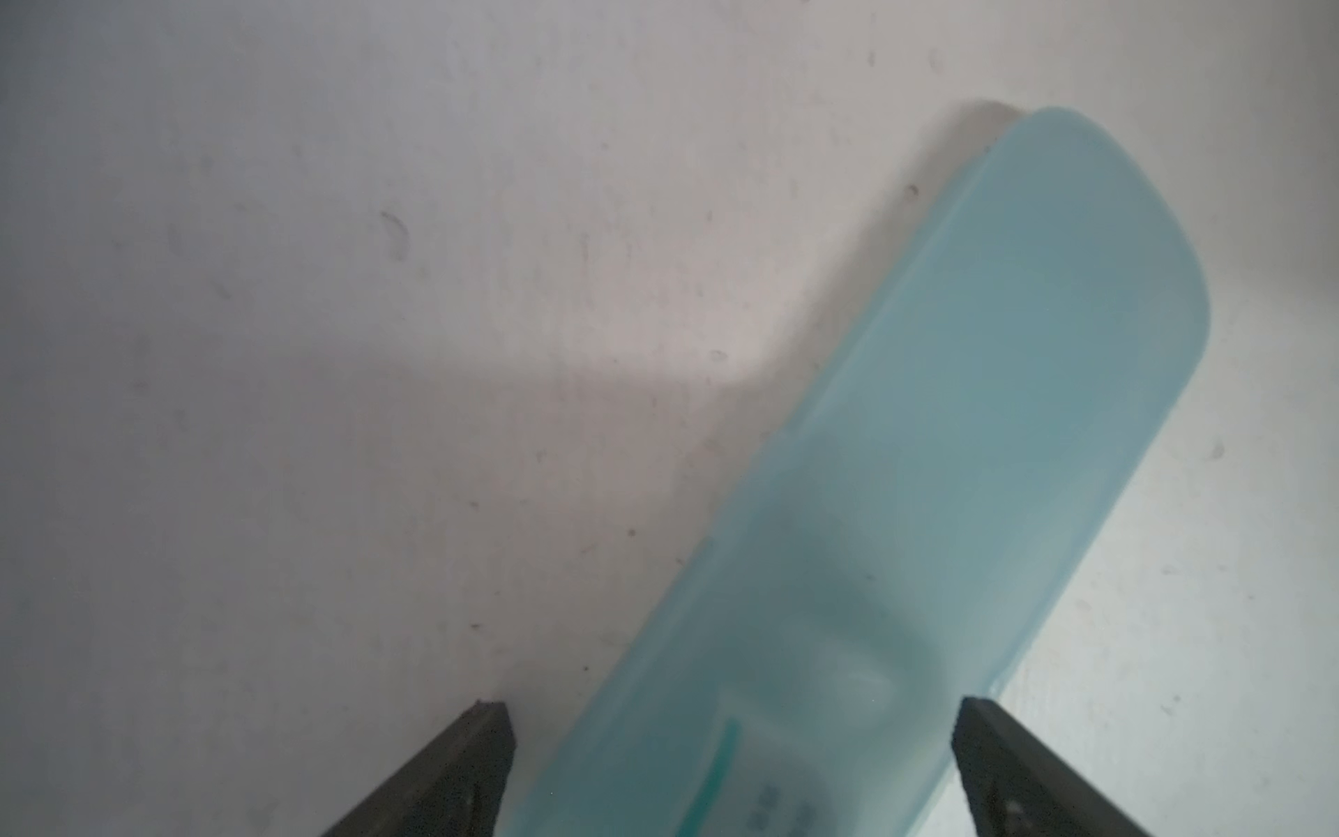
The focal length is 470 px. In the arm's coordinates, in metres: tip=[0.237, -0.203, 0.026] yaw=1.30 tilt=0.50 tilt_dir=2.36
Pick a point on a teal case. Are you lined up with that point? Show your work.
Teal case: at (941, 435)
Where the gripper would land: (697, 682)
Error right in the picture ≈ 0.064 m
Error up in the picture ≈ 0.053 m
Picture right, in the arm's axes = (cos(yaw), sin(yaw)) = (cos(1.30), sin(1.30)) = (0.267, 0.964)
Picture up, in the arm's axes = (-sin(yaw), cos(yaw)) = (-0.964, 0.267)
Move = error right * picture right + error up * picture up = 0.064 * (0.267, 0.964) + 0.053 * (-0.964, 0.267) = (-0.034, 0.076) m
New position = tip + move = (0.237, -0.203) + (-0.034, 0.076) = (0.203, -0.127) m
Length of the move = sqrt((-0.034)^2 + 0.076^2) = 0.083 m
Lined up (within 0.02 m)? 0.083 >= 0.02, so no
